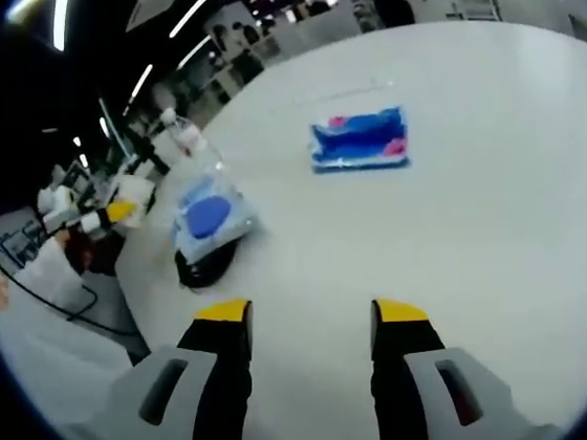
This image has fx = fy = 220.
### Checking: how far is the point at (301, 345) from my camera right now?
172 mm

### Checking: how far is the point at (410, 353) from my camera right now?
57 mm

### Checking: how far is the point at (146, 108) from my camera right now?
3662 mm

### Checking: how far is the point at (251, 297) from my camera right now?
229 mm

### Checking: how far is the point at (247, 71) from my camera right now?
2958 mm

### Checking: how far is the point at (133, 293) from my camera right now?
381 mm

